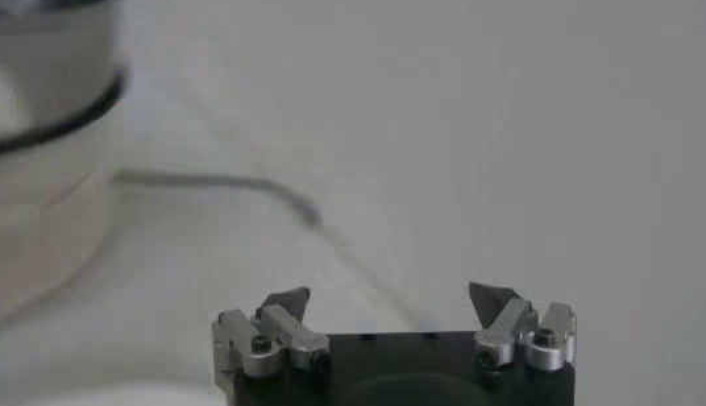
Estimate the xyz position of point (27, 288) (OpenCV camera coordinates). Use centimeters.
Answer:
(-24.7, 6.5, 34.3)

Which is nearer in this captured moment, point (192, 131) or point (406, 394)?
point (406, 394)

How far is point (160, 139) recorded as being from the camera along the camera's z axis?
0.572 meters

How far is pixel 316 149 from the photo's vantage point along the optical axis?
467 millimetres

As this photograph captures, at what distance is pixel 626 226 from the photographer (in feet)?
0.927

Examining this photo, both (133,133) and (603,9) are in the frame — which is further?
(133,133)

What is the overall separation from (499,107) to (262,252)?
281 millimetres

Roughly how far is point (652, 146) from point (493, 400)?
221 millimetres

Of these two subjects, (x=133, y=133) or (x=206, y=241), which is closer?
(x=206, y=241)

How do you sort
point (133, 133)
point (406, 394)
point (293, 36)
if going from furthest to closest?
point (133, 133) → point (293, 36) → point (406, 394)

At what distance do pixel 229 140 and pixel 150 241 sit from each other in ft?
0.675

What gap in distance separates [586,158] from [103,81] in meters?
0.329

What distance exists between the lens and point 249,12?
48.2cm

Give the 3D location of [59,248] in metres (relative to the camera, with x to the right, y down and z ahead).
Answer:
(-0.237, 0.037, 0.364)

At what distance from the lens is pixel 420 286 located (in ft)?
1.380

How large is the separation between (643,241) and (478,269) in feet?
0.425

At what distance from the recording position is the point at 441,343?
16.0 cm

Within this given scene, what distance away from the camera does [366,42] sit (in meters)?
0.388

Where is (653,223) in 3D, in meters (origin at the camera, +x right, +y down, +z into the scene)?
(0.198, 0.013, 0.271)

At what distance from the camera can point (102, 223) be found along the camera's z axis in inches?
16.55

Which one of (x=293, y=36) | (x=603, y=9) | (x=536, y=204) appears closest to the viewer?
(x=603, y=9)

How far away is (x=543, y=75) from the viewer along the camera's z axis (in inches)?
11.58

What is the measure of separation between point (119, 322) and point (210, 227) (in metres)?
0.141
